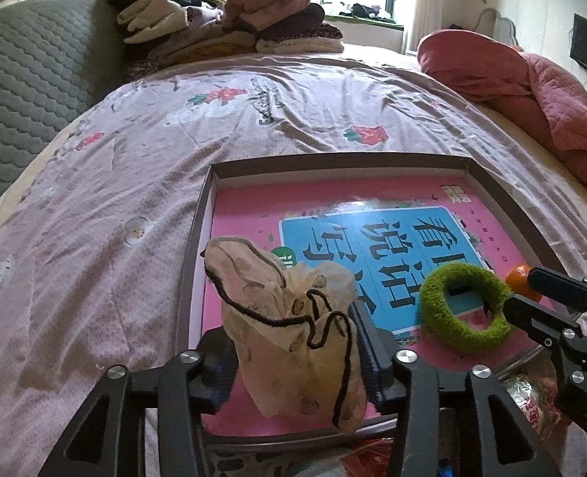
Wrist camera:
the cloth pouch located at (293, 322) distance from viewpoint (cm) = 10
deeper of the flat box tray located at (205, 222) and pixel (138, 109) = pixel (138, 109)
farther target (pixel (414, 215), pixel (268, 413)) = pixel (414, 215)
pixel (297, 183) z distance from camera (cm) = 25
